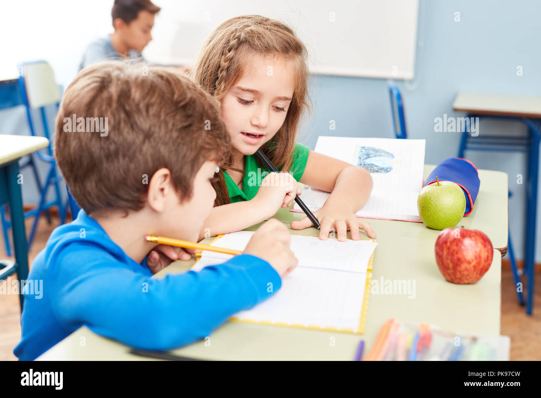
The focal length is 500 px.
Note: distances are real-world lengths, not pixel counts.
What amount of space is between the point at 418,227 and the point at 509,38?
189 centimetres

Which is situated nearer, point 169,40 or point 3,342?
point 3,342

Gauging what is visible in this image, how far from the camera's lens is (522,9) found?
2.37 meters

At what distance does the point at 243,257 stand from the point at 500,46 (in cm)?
227

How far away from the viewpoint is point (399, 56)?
257 centimetres

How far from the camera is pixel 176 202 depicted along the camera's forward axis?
72 cm

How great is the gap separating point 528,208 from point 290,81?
5.87 feet

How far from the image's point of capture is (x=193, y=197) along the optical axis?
73 centimetres

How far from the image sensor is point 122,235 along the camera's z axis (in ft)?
2.42

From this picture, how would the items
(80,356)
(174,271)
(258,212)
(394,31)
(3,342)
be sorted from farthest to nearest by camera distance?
(394,31)
(3,342)
(258,212)
(174,271)
(80,356)

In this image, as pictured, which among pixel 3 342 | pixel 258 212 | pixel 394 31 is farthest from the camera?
pixel 394 31

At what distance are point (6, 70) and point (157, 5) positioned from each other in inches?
43.5

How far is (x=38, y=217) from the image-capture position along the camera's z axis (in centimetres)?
282

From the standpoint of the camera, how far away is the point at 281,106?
3.62 ft

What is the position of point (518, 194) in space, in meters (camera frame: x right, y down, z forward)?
(1.28, -0.02, 2.57)

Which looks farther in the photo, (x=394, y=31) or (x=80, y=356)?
(x=394, y=31)

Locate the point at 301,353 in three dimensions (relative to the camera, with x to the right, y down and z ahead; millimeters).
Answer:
(35, 171, 554)

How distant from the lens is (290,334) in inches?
23.2

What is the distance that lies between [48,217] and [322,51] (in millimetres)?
1973

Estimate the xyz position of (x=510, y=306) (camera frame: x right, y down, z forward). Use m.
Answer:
(1.12, 0.50, 2.32)

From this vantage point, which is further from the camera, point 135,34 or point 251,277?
point 135,34

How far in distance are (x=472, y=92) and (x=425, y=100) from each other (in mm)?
226

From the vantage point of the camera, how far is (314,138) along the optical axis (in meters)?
2.87
